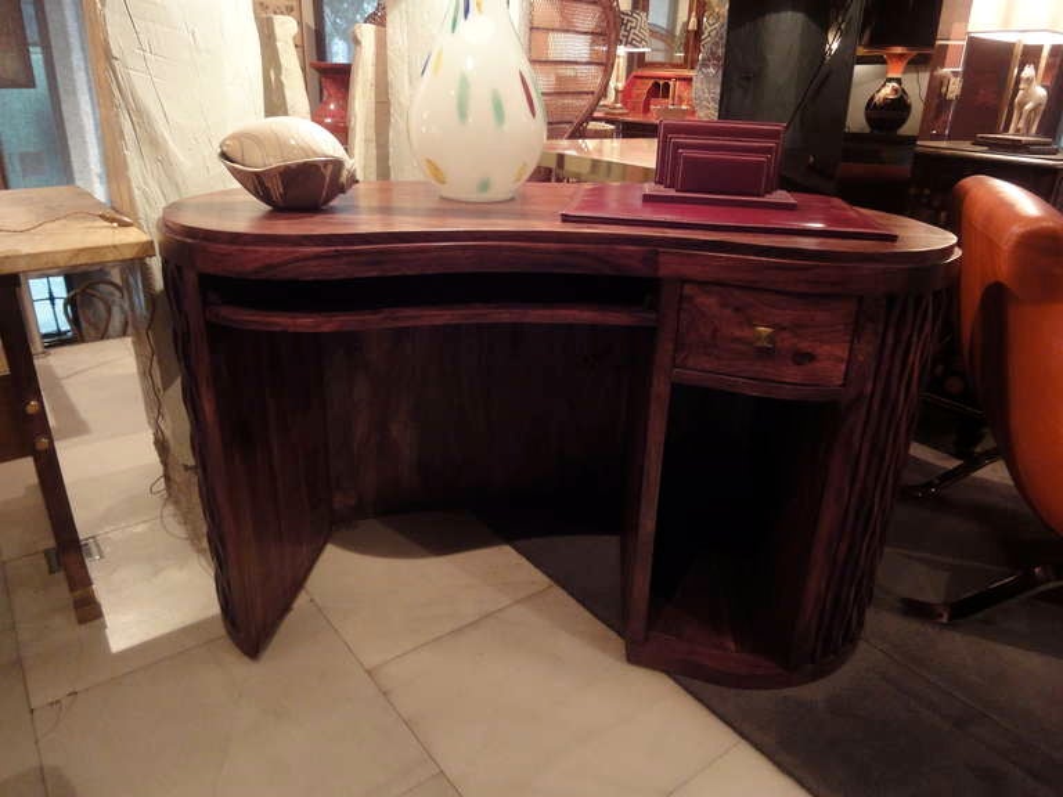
Q: How much is the width of the white dog figurine? A rough figure will do.
A: 0.1 m
Q: Checking: how far is the white dog figurine from my camera right now? A rough figure will do.
A: 3.3 m
